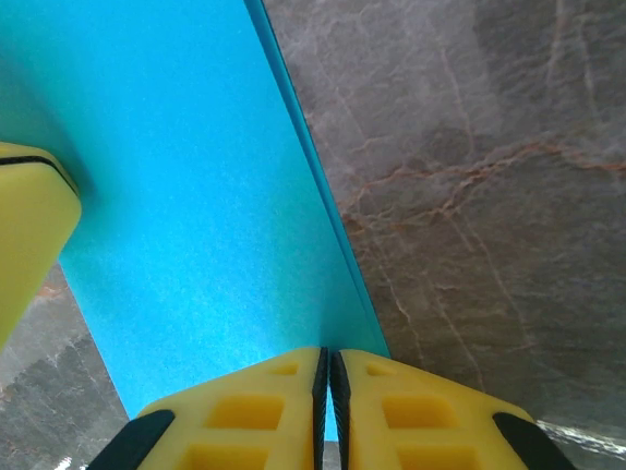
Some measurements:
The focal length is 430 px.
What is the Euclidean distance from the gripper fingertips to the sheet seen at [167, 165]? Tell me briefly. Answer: approx 2.2 in
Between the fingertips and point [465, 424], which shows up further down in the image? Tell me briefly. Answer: In the image, point [465, 424] appears further down.
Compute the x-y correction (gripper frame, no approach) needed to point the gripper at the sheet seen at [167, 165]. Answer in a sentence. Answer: It's 1.4 in to the left and 1.6 in up in the gripper's frame.
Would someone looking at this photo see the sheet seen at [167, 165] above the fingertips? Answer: Yes.
